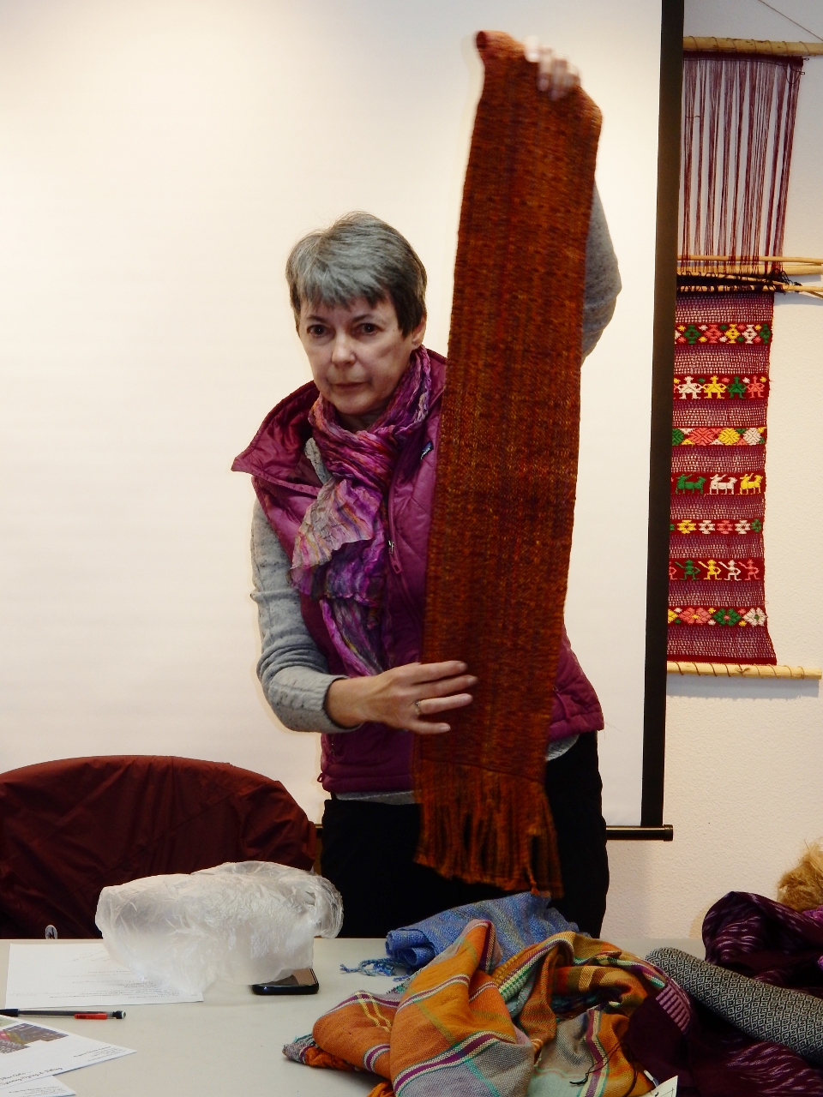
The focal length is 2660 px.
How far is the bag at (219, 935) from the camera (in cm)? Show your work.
Opposite edges: (103, 941), (343, 908)
Real size ≈ 27.9 cm
Apparent size = sqrt((343 - 103)^2 + (941 - 908)^2) = 242 px
Depth = focal length * real size / apparent size = 2660 * 27.9 / 242 = 306.7 cm
